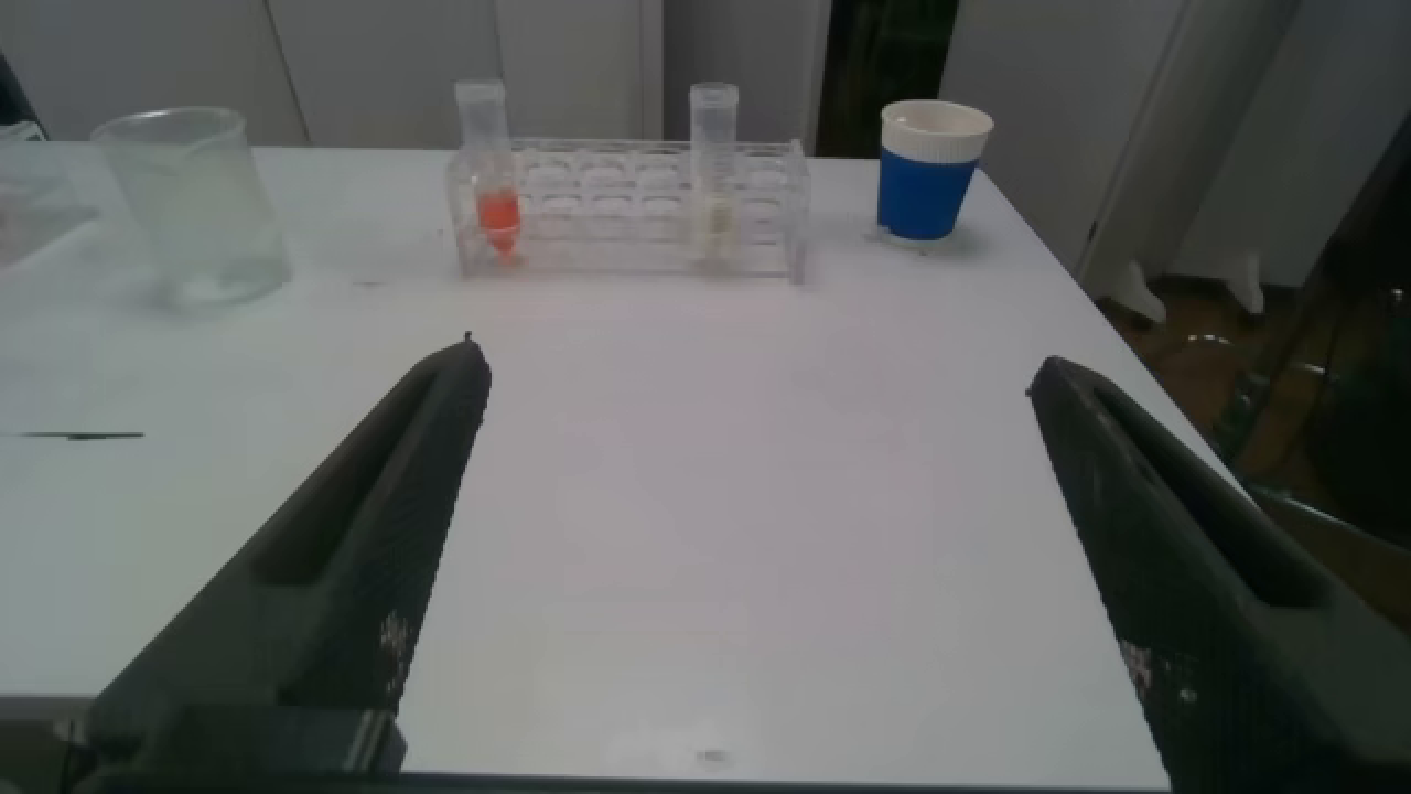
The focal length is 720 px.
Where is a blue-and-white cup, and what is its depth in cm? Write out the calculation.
Position in the image: (933, 131)
Endpoints: (931, 240), (939, 101)
Span in pixels = sqrt((939 - 931)**2 + (240 - 101)**2) = 139 px
Real span ~ 10.2 cm
Distance from the camera = focal length * real span / span in pixels = 720 * 10.2 / 139 = 52.8 cm
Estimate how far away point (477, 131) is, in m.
0.468
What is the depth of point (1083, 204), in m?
1.560
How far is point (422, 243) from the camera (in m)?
0.536
